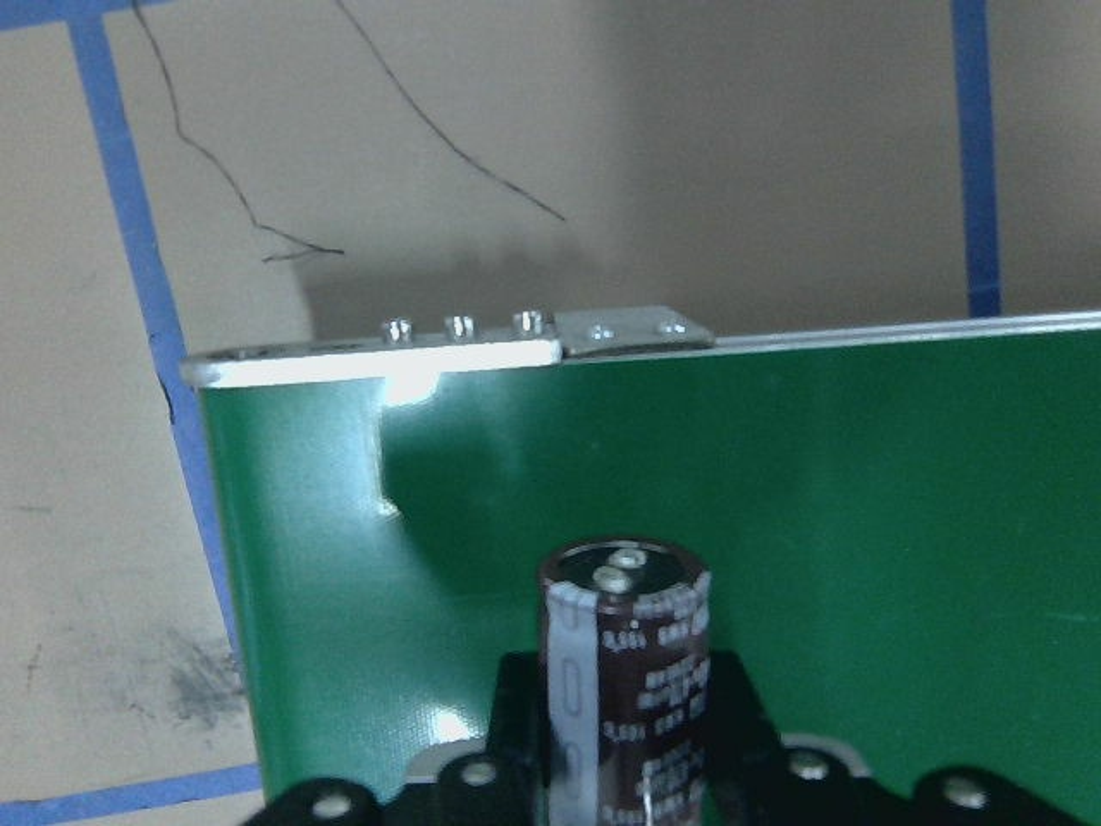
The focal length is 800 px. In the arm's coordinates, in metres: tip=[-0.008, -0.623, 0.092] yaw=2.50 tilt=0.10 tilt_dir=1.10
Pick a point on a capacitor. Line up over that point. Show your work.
Capacitor: at (625, 663)
Where the gripper would land: (616, 701)
Gap right in the image ≈ -0.002 m
Gap up in the image ≈ 0.024 m
Image right, in the arm's axes = (cos(yaw), sin(yaw)) = (cos(2.50), sin(2.50)) = (-0.801, 0.598)
Image up, in the arm's axes = (-sin(yaw), cos(yaw)) = (-0.598, -0.801)
Move = gap right × image right + gap up × image up = -0.002 × (-0.801, 0.598) + 0.024 × (-0.598, -0.801) = (-0.013, -0.020) m
New position = tip + move = (-0.008, -0.623) + (-0.013, -0.020) = (-0.021, -0.643) m
Length of the move = √((-0.013)² + (-0.020)²) = 0.024 m
Lined up before moving (within 0.02 m)? 0.024 ≥ 0.02, so no
